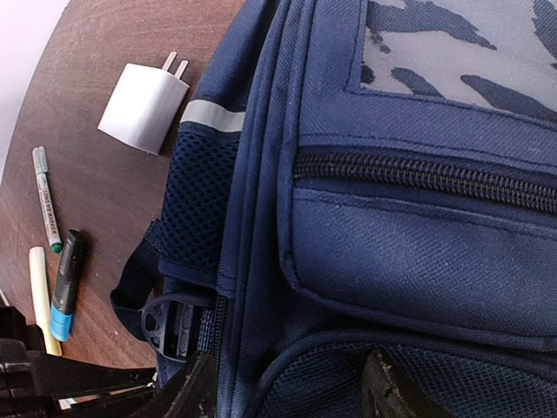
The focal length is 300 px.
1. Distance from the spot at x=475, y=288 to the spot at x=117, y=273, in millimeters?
214
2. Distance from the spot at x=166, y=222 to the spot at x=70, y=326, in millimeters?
209
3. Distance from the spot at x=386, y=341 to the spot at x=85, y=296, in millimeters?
238
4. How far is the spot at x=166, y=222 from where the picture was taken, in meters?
0.116
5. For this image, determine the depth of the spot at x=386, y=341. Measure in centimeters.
7.9
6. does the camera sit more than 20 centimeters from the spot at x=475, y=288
No.
